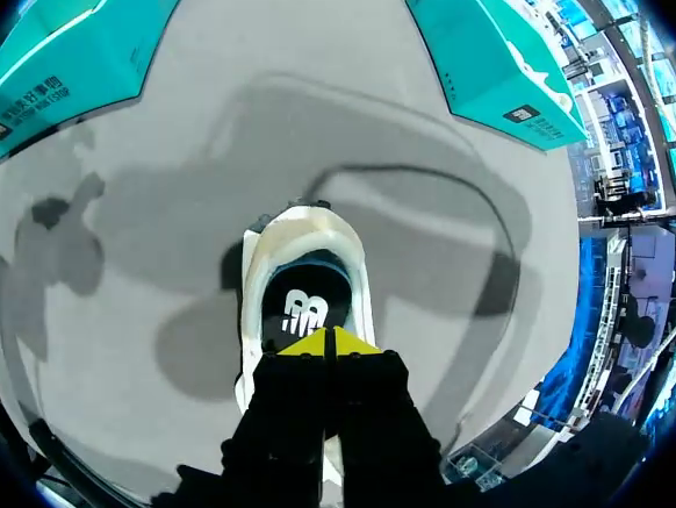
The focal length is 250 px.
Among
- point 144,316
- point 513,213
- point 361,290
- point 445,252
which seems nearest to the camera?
point 361,290

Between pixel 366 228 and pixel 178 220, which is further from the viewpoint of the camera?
pixel 366 228

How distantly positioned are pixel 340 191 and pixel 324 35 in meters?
0.224

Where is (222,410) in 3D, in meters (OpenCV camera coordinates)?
(-0.120, 0.170, 0.203)

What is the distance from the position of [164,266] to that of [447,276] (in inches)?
12.34

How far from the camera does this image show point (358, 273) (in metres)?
0.144

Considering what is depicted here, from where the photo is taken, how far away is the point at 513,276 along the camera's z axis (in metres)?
0.341

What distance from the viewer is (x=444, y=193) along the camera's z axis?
0.930 ft

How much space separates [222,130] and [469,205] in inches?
12.40

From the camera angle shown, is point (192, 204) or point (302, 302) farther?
point (192, 204)

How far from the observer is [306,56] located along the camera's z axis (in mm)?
223

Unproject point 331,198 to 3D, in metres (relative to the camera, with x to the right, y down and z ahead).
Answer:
(-0.006, -0.055, 0.237)

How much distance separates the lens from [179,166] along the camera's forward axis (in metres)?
0.188

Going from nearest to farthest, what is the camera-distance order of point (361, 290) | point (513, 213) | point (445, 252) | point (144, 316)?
1. point (361, 290)
2. point (144, 316)
3. point (445, 252)
4. point (513, 213)

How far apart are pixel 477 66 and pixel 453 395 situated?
0.470 metres

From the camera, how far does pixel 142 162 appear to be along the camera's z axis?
0.173 m

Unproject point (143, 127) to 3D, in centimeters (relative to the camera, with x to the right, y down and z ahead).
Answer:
(-20.1, -12.8, 17.0)

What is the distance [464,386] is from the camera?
1.021 ft

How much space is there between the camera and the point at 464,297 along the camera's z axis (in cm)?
29.8

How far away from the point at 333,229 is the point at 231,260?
130 millimetres

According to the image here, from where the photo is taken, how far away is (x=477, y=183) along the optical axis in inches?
12.05

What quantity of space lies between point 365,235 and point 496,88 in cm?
25.5
